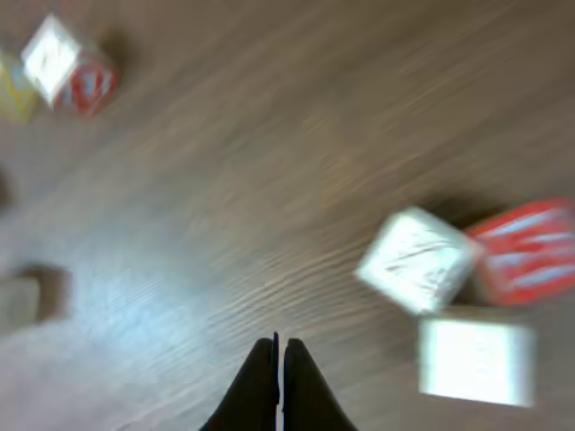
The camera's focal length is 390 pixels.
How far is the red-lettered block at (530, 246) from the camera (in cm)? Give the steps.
Real span ≈ 3.1 cm
Edge pixels: (517, 209), (549, 295)
Apparent span = √((549 - 517)² + (295 - 209)²) = 92 px
Depth = focal length · real span / apparent span = 390 · 3.1 / 92 = 13.1 cm
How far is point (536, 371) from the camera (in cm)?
15.9
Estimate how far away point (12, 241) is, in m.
0.25
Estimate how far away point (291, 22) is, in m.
0.20
